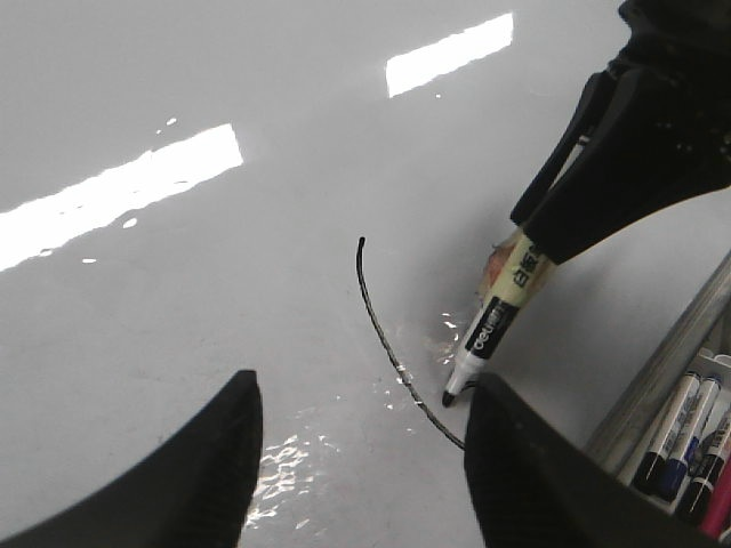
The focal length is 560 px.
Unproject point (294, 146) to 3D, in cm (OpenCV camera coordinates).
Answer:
(-3.7, -5.3, 28.8)

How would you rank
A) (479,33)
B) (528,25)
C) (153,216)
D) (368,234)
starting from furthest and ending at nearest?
(528,25) → (479,33) → (368,234) → (153,216)

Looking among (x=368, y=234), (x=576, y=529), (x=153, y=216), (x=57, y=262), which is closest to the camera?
(x=576, y=529)

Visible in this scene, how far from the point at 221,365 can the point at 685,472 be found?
0.399 metres

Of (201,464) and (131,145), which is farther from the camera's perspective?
(131,145)

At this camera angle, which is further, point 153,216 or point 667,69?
point 153,216

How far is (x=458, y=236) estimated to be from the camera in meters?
0.310

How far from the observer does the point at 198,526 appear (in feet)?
0.243

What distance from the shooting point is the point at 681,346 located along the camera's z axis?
0.346 meters

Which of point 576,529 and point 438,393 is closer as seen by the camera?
point 576,529

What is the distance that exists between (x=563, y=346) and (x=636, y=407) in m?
0.051

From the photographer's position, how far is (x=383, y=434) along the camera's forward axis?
9.58 inches

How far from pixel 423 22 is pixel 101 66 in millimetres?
208

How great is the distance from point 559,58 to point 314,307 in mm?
293

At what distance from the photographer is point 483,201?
32.9 cm

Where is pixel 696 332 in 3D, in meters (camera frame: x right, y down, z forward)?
(0.206, 0.051, 0.355)

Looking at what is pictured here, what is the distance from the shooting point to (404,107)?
33.4 cm

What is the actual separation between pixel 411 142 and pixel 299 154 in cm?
7.2

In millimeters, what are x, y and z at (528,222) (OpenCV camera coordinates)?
(70, -13, 242)

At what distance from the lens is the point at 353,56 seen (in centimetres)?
33.4

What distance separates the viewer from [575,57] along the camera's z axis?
0.435 metres

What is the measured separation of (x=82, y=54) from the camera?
25.9 cm

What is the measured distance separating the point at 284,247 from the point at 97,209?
79 millimetres
